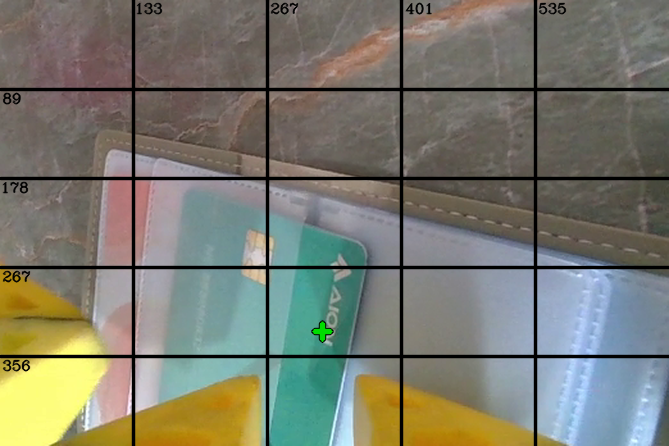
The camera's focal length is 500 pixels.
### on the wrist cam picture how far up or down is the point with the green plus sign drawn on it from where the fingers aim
0.3 cm up

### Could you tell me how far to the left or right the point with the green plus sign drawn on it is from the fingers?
0.3 cm to the right

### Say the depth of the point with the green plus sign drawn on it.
About 10.6 cm

